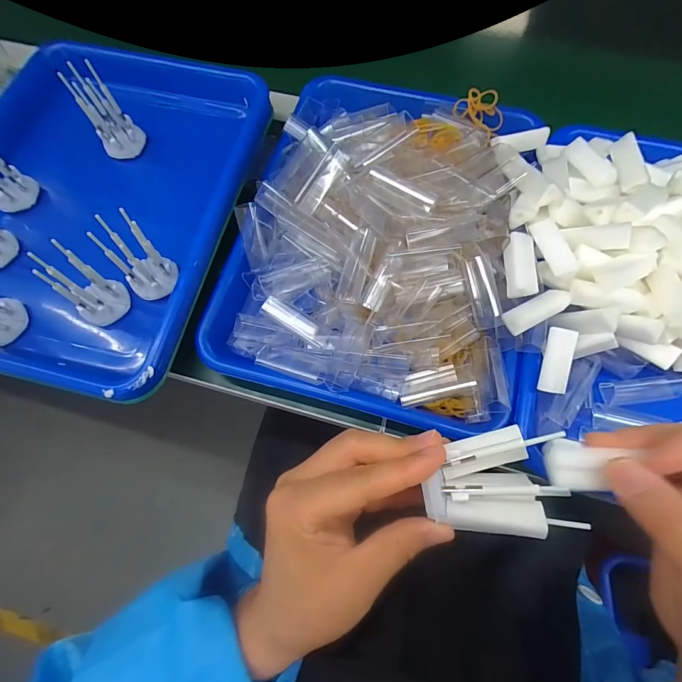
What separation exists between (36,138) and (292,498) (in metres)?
0.454

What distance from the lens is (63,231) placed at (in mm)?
386

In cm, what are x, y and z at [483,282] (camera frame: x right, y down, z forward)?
(10.9, -4.4, 28.6)

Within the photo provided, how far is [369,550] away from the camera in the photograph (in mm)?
185

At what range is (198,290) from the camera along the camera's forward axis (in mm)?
313

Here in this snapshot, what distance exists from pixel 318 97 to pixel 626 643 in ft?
1.733

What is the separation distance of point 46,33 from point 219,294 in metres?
0.450

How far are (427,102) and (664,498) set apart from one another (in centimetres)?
38.3

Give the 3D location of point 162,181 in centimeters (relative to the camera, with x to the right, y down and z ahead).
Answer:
(-19.1, -17.0, 39.9)

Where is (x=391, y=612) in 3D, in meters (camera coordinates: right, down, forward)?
(0.037, 0.201, 0.276)

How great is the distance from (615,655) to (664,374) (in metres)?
0.204

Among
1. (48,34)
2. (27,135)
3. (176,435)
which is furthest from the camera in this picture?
(176,435)

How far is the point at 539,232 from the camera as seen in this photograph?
273 millimetres

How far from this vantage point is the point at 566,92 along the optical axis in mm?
777

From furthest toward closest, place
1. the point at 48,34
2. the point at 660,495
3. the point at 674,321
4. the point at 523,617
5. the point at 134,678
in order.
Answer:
1. the point at 48,34
2. the point at 523,617
3. the point at 674,321
4. the point at 134,678
5. the point at 660,495

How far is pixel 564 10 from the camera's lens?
0.706 metres

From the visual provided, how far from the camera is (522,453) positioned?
0.200m

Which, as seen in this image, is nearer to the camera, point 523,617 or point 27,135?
point 523,617

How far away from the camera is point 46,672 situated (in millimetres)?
209

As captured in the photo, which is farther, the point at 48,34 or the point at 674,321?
the point at 48,34

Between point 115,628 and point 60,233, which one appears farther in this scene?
point 60,233

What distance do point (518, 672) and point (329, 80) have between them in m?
0.551

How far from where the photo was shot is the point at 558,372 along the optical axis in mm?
264
